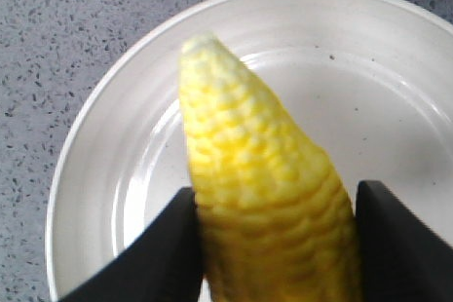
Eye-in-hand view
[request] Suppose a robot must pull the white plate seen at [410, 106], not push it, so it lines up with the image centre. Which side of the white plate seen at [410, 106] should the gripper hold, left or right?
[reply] Left.
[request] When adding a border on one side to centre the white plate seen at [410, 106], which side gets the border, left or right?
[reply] Right.
